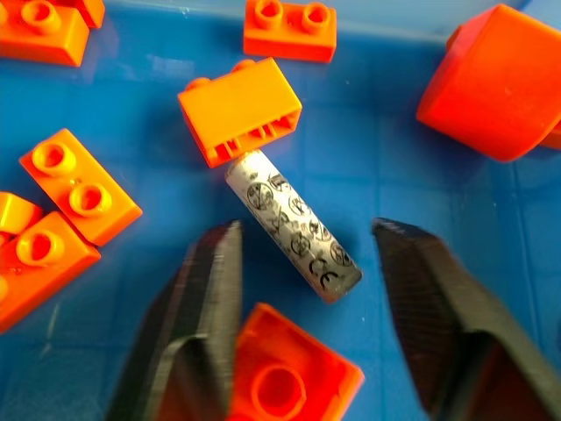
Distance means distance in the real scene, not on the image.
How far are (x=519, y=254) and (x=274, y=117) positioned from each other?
0.314 feet

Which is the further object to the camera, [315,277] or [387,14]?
[387,14]

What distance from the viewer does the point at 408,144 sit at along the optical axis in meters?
0.126

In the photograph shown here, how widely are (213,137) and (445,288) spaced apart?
72 mm

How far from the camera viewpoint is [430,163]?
0.410 ft

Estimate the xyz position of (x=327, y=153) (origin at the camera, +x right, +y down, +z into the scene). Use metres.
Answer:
(0.018, -0.020, 0.123)

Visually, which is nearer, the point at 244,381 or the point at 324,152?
the point at 244,381

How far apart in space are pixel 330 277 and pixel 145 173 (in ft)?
0.225

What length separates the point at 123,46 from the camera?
0.126 meters

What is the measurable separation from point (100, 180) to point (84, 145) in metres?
0.022

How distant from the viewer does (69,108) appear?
11.8 centimetres

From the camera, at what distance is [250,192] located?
0.342 ft

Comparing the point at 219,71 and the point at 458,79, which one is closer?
the point at 458,79

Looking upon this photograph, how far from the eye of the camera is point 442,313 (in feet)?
0.211

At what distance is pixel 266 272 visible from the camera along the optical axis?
110 mm

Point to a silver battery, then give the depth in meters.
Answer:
[294,225], 0.102 meters

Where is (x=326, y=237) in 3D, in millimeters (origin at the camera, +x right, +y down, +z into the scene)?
(15, 8, 103)

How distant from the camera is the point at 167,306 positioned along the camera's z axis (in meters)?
0.069
